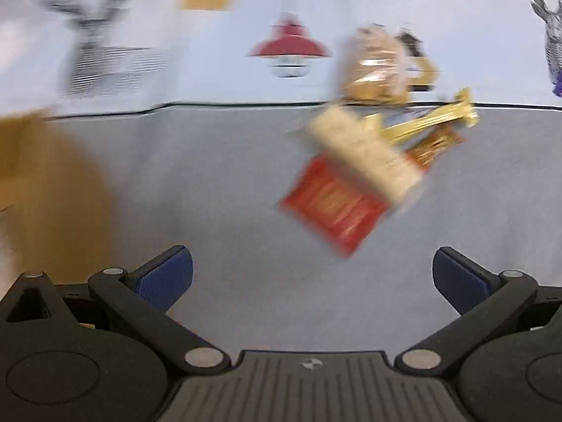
<question>If the gold wrapper were pushed directly away from the centre of the photo, which way would it move in the image, left or right?
[1] right [2] left</question>
<answer>[1] right</answer>
<question>In image pixels, stepping by dx = x of the red packet located at (332, 206) minus x of the gold wrapper moves you which way, left or right?
[1] left [2] right</question>
<answer>[1] left</answer>
<question>Scanning the photo bottom row first and moving up, which gets encountered earlier, the red packet located at (332, 206) or the gold wrapper?
[1] the red packet [2] the gold wrapper</question>
<answer>[1] the red packet</answer>
